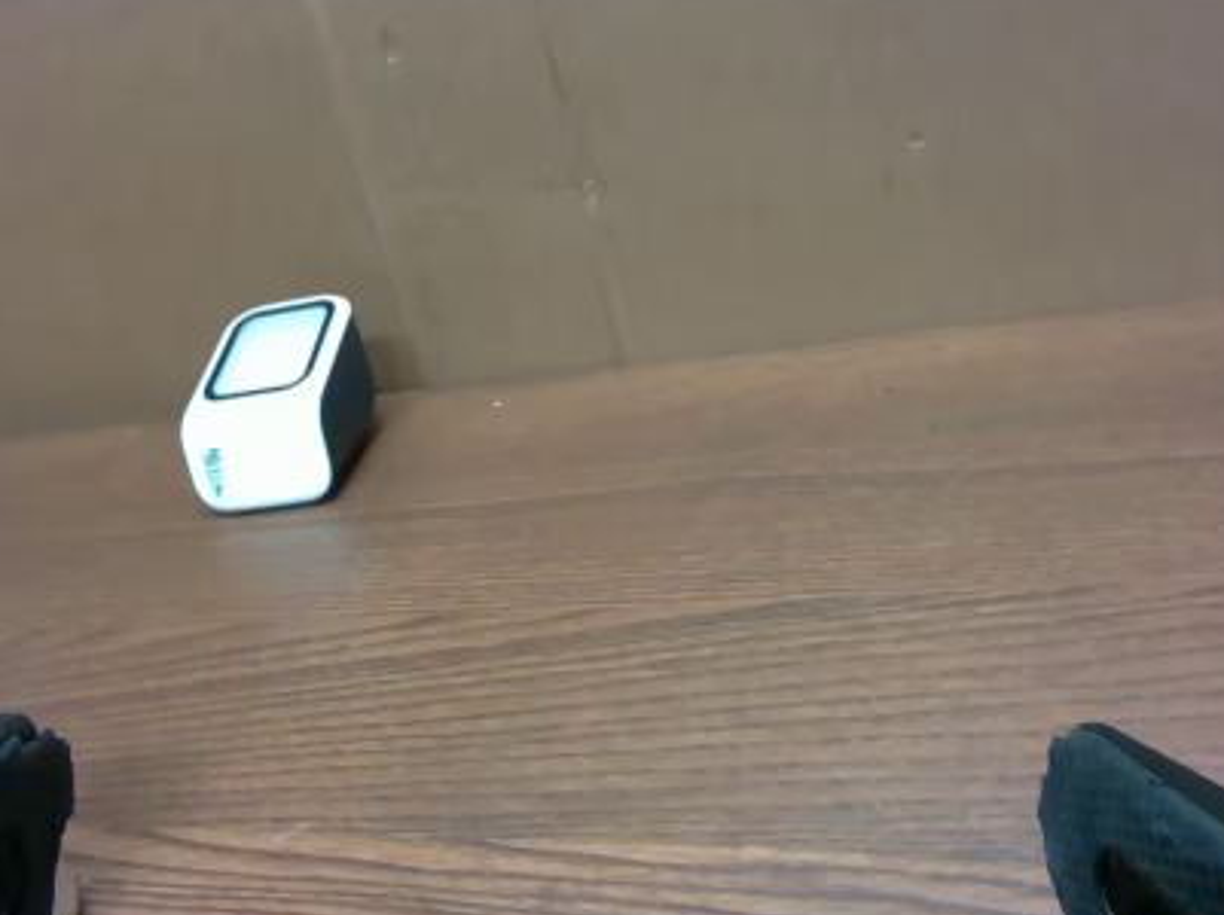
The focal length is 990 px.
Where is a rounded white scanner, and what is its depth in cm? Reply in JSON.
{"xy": [282, 407], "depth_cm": 56.5}
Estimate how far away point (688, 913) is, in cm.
28.8
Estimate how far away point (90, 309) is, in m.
0.763
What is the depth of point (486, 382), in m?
0.687
